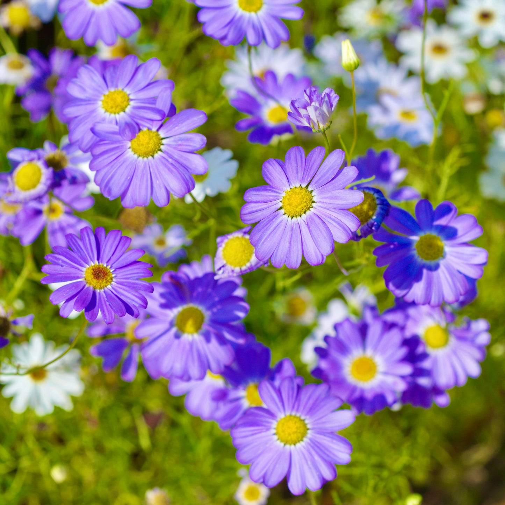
Does the blue-purple daisy flower at <302, 208> measure less than 5 centimeters from side to side? Return a boolean.
Answer:
true
I'm wondering whether the small white daisy at <435, 51> is less wide than 6 centimeters. Return a boolean.
Answer:
true
need width of the flower with dark blue petals at <430, 253>
Roughly is fine. Answer in a sentence.
Answer:
A gripper closing on the flower with dark blue petals at <430, 253> needs an opening of about 2 centimeters.
Determine whether the purple daisy flower at <293, 435> is wider than 4.7 centimeters. Return a boolean.
Answer:
false
Determine the distance from the yellow disc floret at <238, 251> to the purple daisy flower at <293, 435>. Roughly is fine. Answer in a sentence.
Answer:
The direct distance between the yellow disc floret at <238, 251> and the purple daisy flower at <293, 435> works out to 4 centimeters.
